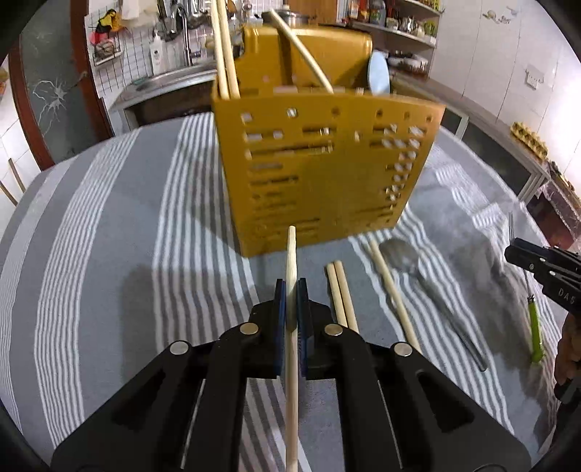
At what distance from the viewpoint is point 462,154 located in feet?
1.022

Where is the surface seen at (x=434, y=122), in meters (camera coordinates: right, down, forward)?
(0.099, -0.074, 0.116)

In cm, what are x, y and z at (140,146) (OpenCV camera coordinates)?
(-23.7, -13.5, 28.0)

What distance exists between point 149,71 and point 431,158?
138.1cm

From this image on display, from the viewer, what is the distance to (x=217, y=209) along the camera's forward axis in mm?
207

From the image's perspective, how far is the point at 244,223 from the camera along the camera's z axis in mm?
148

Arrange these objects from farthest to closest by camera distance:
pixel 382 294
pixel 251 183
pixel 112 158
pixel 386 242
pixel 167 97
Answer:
pixel 167 97 > pixel 112 158 > pixel 386 242 > pixel 382 294 > pixel 251 183

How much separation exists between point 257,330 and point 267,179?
0.081 metres

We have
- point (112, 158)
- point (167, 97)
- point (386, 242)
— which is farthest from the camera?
point (167, 97)

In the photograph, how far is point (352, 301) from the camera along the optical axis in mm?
156

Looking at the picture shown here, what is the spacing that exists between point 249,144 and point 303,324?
0.086m

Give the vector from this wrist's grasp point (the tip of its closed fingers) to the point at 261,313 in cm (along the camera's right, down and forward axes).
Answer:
(-1.2, 0.1, -3.7)

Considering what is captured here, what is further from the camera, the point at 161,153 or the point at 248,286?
the point at 161,153

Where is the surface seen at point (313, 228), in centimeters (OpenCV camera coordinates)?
(1.9, -0.2, 17.2)

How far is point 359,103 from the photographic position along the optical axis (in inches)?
3.87

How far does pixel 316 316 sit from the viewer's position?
0.090 m

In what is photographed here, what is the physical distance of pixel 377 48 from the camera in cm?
132.3

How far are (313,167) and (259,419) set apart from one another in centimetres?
15.8

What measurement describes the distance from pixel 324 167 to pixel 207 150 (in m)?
0.203

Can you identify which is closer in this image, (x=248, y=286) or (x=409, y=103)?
(x=409, y=103)

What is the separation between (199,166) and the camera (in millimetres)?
247

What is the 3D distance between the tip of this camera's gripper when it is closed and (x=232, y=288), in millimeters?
51

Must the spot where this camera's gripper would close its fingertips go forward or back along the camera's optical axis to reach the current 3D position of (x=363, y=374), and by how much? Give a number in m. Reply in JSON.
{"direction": "back", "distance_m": 0.074}

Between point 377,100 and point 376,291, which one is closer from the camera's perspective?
point 377,100

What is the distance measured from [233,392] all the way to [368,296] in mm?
133

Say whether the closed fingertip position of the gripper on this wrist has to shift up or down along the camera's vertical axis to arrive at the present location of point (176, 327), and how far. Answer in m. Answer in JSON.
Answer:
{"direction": "down", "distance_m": 0.034}

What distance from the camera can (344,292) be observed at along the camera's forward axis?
0.521 feet
